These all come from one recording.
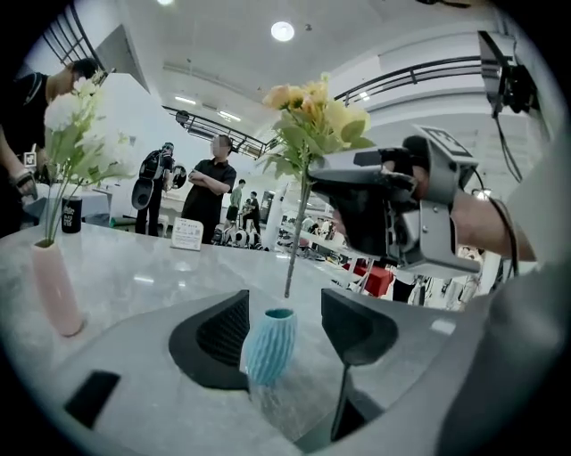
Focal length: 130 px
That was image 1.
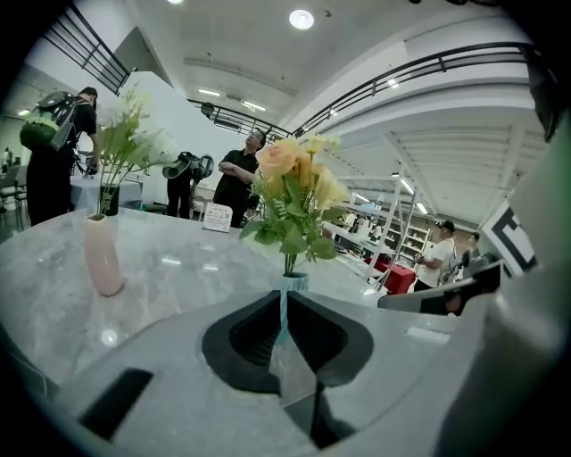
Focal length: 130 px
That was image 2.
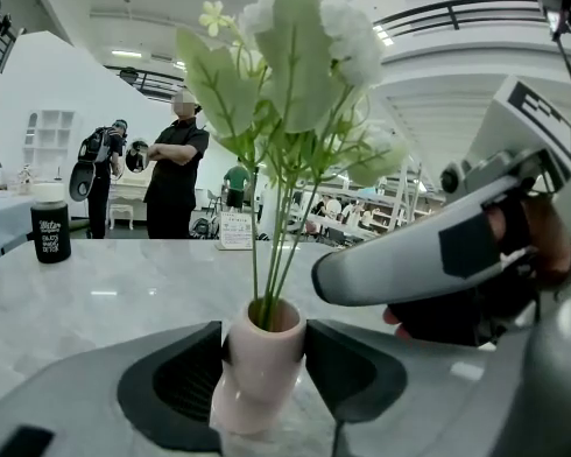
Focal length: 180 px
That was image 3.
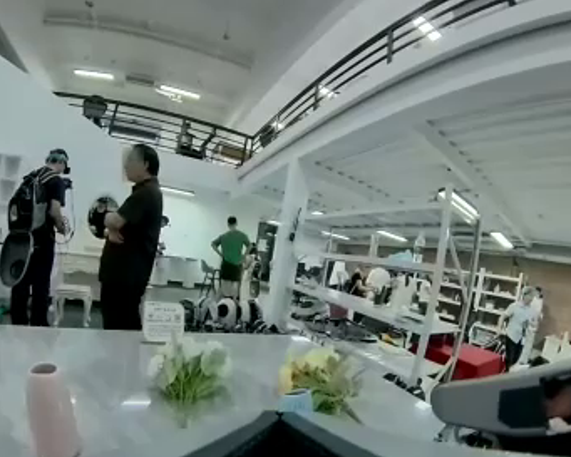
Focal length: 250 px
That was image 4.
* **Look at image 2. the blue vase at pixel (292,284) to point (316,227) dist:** 0.08 metres
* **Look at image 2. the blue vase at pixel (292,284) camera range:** 0.16 metres
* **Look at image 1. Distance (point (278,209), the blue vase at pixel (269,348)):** 2.96 metres
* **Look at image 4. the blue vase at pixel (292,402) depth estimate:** 0.26 metres
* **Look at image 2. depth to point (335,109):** 2.64 metres
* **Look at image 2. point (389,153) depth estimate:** 2.24 metres
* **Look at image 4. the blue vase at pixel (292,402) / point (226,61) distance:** 7.07 metres
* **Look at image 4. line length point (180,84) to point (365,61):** 4.42 metres
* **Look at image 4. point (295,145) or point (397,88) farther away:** Point (295,145)
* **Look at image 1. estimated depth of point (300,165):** 0.15 metres
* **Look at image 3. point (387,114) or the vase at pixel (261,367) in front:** The vase at pixel (261,367)
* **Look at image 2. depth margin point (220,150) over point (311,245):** 2.96 metres
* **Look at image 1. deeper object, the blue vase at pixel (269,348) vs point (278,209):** Point (278,209)
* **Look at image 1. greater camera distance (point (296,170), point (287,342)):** Point (296,170)
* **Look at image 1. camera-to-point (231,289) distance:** 0.32 metres
